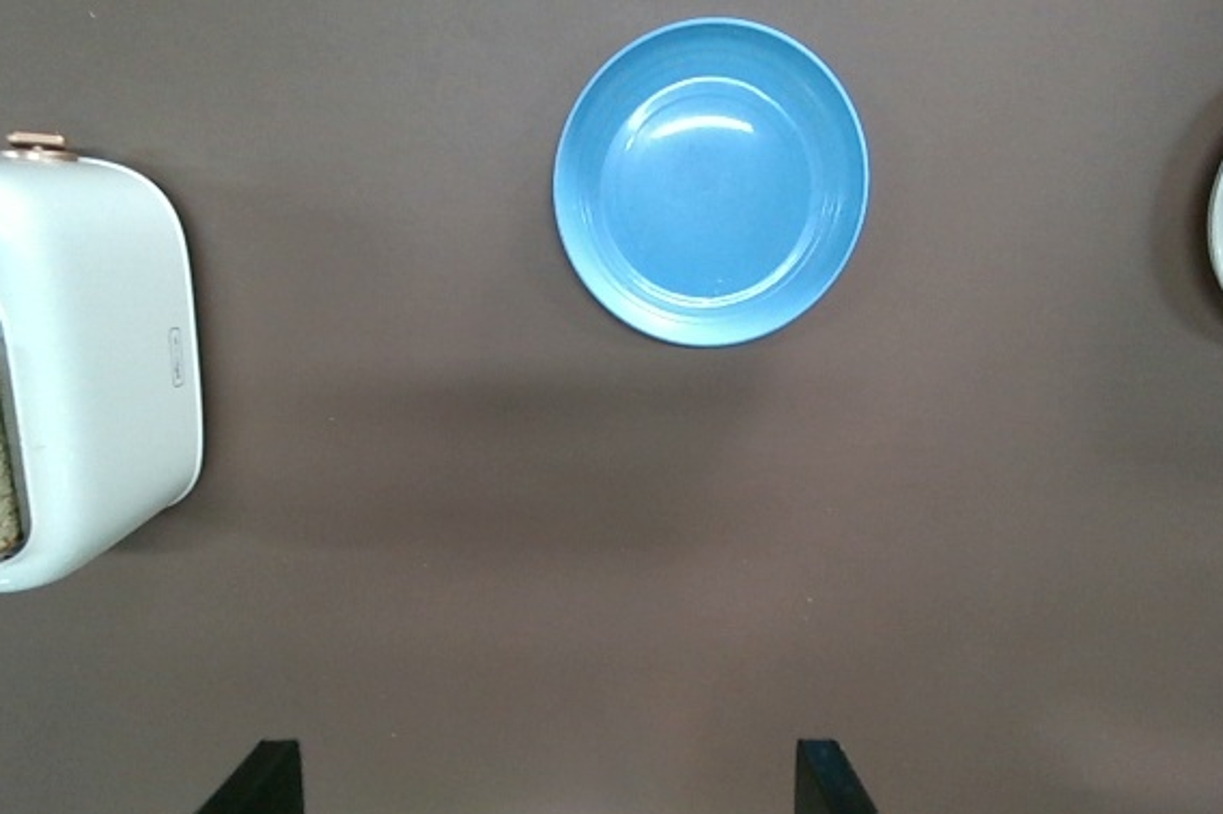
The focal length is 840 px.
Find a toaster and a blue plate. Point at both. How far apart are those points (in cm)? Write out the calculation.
Toaster: at (41, 242), depth ≈ 40.5 cm
Blue plate: at (711, 160), depth ≈ 53.8 cm
Offset across the image ≈ 35.4 cm
Depth offset = 53.8 - 40.5 = 13.3 cm
Straight-line distance = √(offset across the image² + depth offset²) = √(35.4² + 13.3²) = 37.8 cm
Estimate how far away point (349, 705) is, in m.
0.652
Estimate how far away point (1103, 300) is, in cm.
57.7
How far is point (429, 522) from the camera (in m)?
0.610
